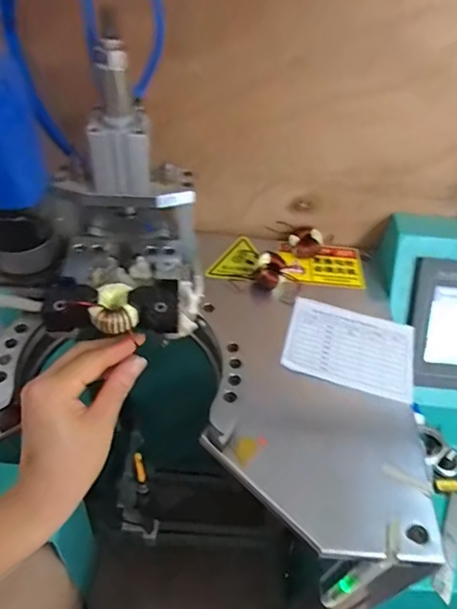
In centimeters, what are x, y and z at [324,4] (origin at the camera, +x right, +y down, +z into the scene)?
(9.1, -28.4, 44.4)

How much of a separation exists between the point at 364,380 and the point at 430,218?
0.227 metres

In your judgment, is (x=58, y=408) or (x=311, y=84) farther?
(x=311, y=84)

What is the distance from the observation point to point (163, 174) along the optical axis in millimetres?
403

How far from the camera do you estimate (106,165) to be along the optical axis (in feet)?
1.242

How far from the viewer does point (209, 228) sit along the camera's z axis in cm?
56.6

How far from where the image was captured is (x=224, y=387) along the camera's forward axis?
0.403 metres

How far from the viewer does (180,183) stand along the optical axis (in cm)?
41.7

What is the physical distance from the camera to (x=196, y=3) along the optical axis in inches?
16.00

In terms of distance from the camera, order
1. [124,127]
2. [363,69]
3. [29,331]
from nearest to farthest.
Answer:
[124,127]
[29,331]
[363,69]

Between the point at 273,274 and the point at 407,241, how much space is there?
6.22 inches

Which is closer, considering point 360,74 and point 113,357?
point 113,357

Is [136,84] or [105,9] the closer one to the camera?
[105,9]

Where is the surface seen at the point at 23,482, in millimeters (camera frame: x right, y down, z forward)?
(-142, 122, 324)

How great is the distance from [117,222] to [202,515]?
0.974 metres

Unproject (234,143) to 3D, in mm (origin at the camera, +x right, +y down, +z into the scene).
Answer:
(6, -175, 511)

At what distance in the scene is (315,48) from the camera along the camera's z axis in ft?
1.533

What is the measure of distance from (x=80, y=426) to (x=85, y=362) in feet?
0.150

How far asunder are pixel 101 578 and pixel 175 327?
0.936 metres

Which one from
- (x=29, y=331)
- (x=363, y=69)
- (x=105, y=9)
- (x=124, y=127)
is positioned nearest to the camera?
(x=105, y=9)

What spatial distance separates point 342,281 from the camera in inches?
22.10

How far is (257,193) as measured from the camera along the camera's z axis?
1.807 feet

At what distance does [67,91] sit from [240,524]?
2.877 feet
